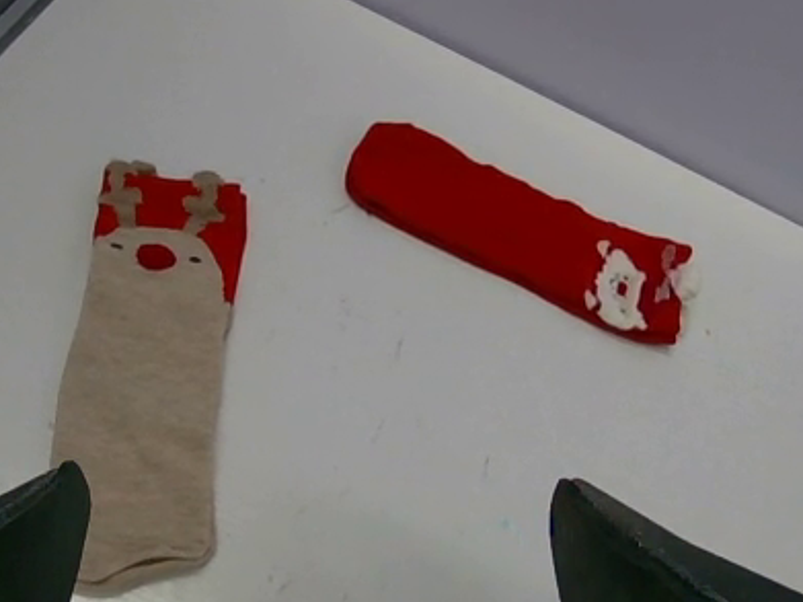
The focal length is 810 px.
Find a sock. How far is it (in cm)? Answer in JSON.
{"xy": [625, 280], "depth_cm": 52.8}
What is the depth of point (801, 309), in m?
0.579
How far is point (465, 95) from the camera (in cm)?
58.6
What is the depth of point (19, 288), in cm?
43.0
